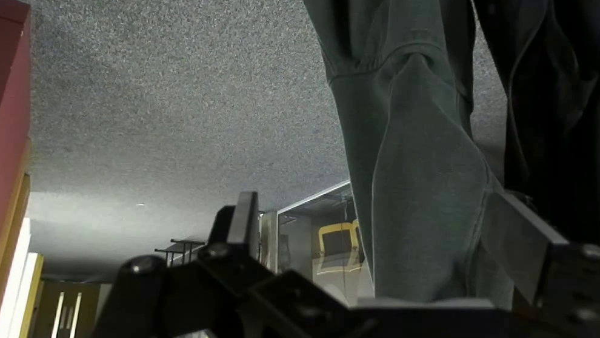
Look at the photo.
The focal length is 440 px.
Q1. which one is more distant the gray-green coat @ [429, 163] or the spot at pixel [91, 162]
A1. The spot at pixel [91, 162]

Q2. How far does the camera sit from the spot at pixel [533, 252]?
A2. 0.4 feet

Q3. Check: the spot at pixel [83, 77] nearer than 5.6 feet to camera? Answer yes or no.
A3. No

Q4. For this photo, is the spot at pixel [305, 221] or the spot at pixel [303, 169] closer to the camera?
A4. The spot at pixel [303, 169]

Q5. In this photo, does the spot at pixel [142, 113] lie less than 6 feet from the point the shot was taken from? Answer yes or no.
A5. No

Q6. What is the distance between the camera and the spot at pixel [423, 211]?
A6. 0.9 feet

